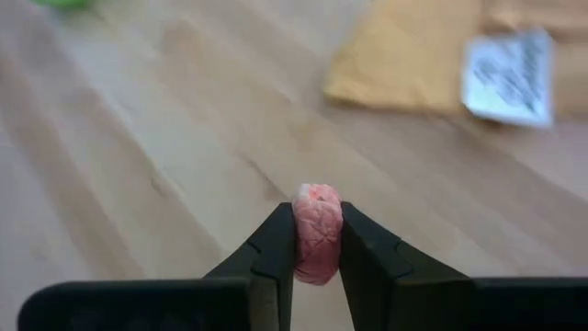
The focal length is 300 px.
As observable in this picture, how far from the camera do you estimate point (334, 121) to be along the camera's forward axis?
0.178m

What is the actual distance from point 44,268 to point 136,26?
201mm

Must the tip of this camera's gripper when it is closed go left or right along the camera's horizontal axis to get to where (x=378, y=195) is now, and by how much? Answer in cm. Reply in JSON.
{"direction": "right", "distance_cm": 3.5}

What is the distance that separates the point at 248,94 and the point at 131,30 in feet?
0.458

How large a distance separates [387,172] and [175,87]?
16.2 centimetres

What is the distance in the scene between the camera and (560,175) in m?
0.138

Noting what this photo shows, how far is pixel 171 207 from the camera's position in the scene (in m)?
0.191

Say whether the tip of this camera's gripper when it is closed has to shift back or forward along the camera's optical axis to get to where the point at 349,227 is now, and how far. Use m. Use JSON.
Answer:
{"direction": "back", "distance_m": 0.020}

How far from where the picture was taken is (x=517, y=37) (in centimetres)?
15.6

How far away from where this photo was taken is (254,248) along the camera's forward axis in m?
0.072

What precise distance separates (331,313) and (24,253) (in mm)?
220

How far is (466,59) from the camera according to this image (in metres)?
0.162

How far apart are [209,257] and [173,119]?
0.102 metres

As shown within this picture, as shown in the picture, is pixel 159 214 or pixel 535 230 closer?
pixel 535 230

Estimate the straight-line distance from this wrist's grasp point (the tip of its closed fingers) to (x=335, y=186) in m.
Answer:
0.059

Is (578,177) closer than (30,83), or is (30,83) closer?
(578,177)

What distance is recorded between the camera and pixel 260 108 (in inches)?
7.69

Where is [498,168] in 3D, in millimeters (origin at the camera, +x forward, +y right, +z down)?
(146, 101, 2)

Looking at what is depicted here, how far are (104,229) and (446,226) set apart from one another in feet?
0.686

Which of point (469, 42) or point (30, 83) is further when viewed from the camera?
point (30, 83)

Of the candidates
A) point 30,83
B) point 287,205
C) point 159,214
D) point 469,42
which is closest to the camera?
point 287,205

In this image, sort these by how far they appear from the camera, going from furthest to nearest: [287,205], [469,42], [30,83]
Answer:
[30,83], [469,42], [287,205]

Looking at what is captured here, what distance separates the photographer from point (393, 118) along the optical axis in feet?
0.552

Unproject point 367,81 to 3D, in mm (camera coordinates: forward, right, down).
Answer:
(172, 43, -48)

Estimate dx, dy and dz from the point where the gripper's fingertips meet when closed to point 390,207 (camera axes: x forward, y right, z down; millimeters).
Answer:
(45, 40, 3)

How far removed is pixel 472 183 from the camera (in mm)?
147

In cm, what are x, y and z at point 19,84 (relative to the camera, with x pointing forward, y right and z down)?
(27.6, -25.5, -7.5)
